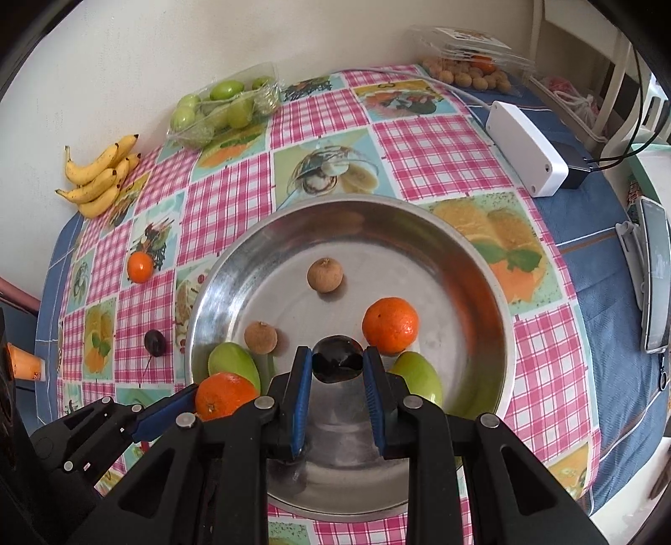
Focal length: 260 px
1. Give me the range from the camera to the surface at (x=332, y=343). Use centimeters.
approx. 12.8cm
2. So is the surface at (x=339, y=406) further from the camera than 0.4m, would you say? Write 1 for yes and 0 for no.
0
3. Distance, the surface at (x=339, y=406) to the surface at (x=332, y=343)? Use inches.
approx. 2.8in
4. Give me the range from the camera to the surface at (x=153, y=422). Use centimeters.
approx. 10.4cm
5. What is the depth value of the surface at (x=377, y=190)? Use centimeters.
approx. 22.5cm
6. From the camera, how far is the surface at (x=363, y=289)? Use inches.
approx. 7.7in
